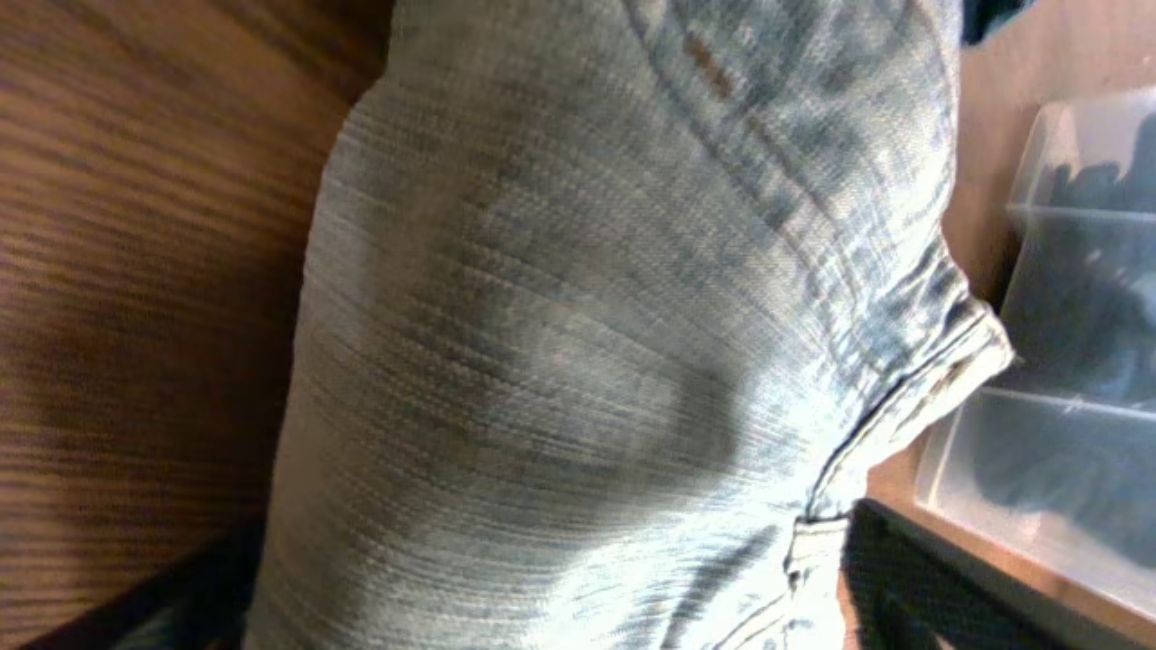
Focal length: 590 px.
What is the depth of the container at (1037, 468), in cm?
31.7
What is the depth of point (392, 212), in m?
0.061
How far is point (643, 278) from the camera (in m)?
0.067
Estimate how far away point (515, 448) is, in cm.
6.3
